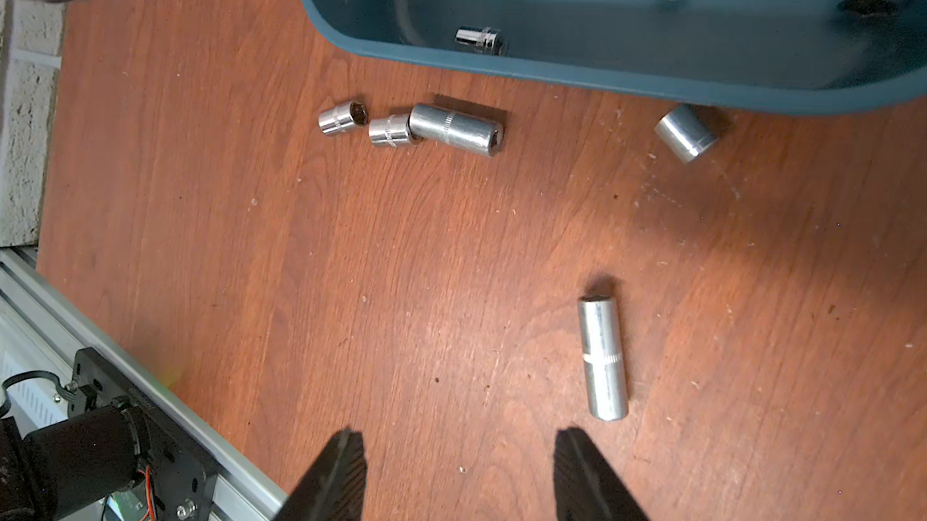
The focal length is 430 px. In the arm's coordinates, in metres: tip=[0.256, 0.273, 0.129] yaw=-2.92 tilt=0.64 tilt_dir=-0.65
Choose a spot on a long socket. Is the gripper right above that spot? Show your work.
Long socket: pixel (604, 359)
Going straight down, the gripper lands at: (579, 332)
Gap right in the image: about 0.013 m
Gap up in the image: about -0.006 m
Image right, in the arm's axes = (cos(yaw), sin(yaw)) = (cos(-2.92), sin(-2.92)) = (-0.976, -0.220)
Image up, in the arm's axes = (-sin(yaw), cos(yaw)) = (0.220, -0.976)
Move = gap right * image right + gap up * image up = 0.013 * (-0.976, -0.220) + (-0.006) * (0.220, -0.976) = (-0.014, 0.003) m
Target = tip + move = (0.256, 0.273) + (-0.014, 0.003) = (0.242, 0.276) m
Distance to move = sqrt((-0.014)^2 + 0.003^2) = 0.014 m
Lined up (within 0.02 m)? 0.014 < 0.02, so yes
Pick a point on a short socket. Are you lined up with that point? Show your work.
Short socket: pixel (685, 131)
Going straight down, the gripper lands at: (579, 332)
Gap right in the image: about 0.044 m
Gap up in the image: about 0.082 m
Image right, in the arm's axes = (cos(yaw), sin(yaw)) = (cos(-2.92), sin(-2.92)) = (-0.976, -0.220)
Image up, in the arm's axes = (-sin(yaw), cos(yaw)) = (0.220, -0.976)
Move = gap right * image right + gap up * image up = 0.044 * (-0.976, -0.220) + 0.082 * (0.220, -0.976) = (-0.025, -0.090) m
Target = tip + move = (0.256, 0.273) + (-0.025, -0.090) = (0.231, 0.183) m
Distance to move = sqrt((-0.025)^2 + (-0.090)^2) = 0.093 m
Lined up (within 0.02 m)? 0.093 >= 0.02, so no
